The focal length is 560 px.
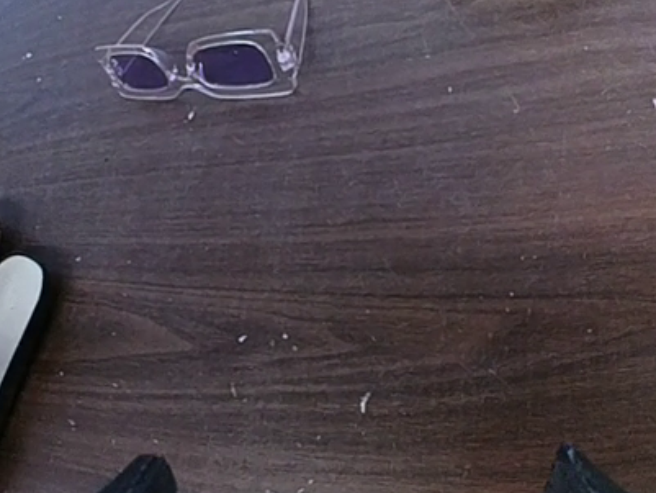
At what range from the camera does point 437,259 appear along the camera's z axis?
0.790 ft

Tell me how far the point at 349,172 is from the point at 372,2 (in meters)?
0.13

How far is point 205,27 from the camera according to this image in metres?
0.37

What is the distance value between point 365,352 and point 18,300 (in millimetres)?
209

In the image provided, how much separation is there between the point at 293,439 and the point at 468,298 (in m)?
0.10

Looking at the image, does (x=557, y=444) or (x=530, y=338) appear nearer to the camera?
(x=557, y=444)

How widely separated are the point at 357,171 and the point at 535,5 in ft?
0.47

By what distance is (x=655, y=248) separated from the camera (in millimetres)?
208

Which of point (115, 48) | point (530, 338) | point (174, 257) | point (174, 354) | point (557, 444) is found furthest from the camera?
point (115, 48)

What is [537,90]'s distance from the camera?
257 mm

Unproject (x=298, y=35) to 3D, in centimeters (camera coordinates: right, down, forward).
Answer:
(-1.9, -13.2, 33.0)

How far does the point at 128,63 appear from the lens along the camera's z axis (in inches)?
13.05

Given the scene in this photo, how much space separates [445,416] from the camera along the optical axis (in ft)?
0.70

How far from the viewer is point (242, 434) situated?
9.36 inches

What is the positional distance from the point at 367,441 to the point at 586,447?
0.09 meters

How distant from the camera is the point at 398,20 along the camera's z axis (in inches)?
12.16

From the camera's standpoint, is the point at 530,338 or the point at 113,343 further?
the point at 113,343

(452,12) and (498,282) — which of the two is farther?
(452,12)

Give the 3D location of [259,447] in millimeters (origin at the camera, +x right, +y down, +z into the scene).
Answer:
(-30, 89, 233)

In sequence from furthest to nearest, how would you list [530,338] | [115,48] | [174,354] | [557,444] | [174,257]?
[115,48] > [174,257] > [174,354] > [530,338] > [557,444]

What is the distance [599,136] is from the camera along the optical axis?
23.6 cm

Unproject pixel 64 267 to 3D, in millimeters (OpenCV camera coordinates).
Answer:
(-163, 16, 318)

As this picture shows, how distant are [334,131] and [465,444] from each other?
170 millimetres
